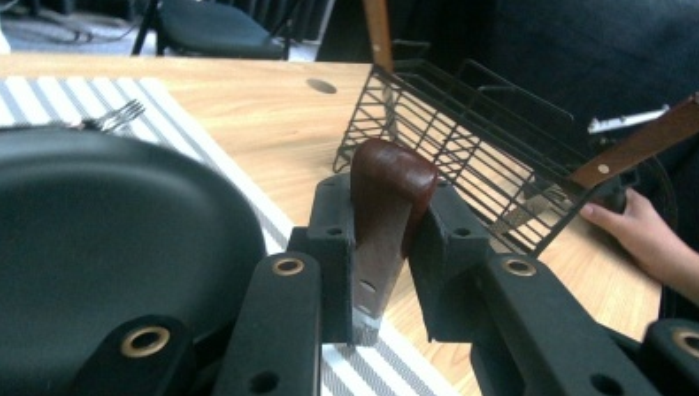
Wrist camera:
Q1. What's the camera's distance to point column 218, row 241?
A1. 26.0 cm.

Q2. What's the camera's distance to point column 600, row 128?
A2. 47.5 cm.

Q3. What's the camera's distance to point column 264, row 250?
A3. 25.0 cm.

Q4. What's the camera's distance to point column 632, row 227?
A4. 47.4 cm.

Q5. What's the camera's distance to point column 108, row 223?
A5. 24.7 cm.

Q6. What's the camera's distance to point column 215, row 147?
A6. 36.9 cm.

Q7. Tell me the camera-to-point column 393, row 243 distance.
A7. 9.5 cm.

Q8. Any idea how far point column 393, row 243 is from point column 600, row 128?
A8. 49.4 cm.

